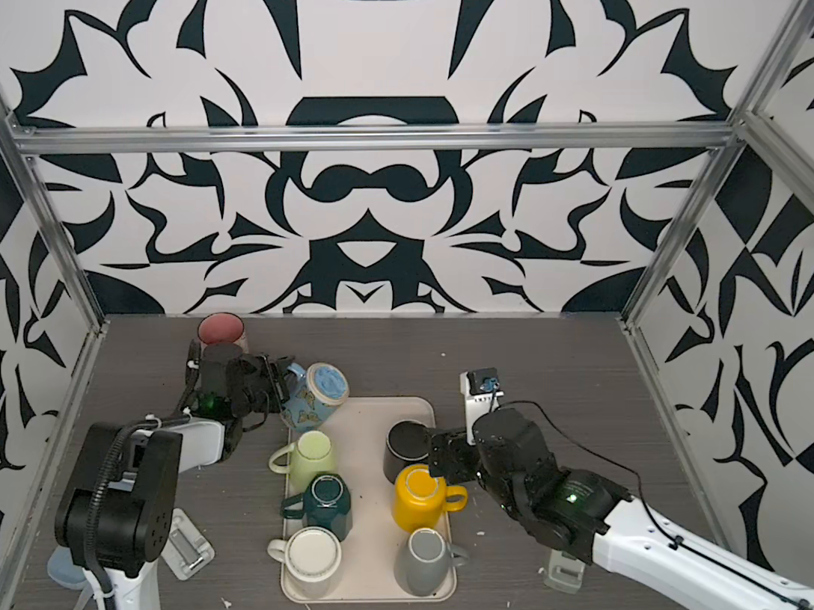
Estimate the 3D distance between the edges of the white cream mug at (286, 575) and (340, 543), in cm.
9.0
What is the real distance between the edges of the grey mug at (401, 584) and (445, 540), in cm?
10.7
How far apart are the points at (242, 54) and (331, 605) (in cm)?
84.7
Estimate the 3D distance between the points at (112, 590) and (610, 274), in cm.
110.3
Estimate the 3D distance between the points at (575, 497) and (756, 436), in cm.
55.6
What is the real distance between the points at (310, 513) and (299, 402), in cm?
19.4
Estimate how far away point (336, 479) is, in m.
0.858
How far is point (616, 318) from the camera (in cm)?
126.1
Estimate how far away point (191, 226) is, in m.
1.115
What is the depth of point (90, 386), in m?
1.211
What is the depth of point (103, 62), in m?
0.871
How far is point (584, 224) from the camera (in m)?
1.110
